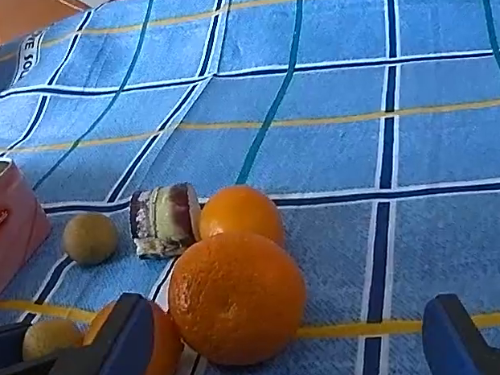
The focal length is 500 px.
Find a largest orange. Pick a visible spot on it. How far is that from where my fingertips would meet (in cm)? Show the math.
Where the fingertips would meet: at (289, 308), depth ≈ 12.9 cm
Largest orange: at (237, 294), depth ≈ 15.4 cm
Ahead = object depth − fingertip depth = 15.4 − 12.9 = 2.5 cm
Right of the fingertips ≈ -1.6 cm
Down from the fingertips ≈ 0.3 cm
Straight-line distance = √(ahead² + right² + down²) = √(2.5² + (-1.6)² + 0.3²) = 3.0 cm
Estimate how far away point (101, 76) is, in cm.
43.2
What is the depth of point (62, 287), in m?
0.219
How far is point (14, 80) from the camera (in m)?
0.484
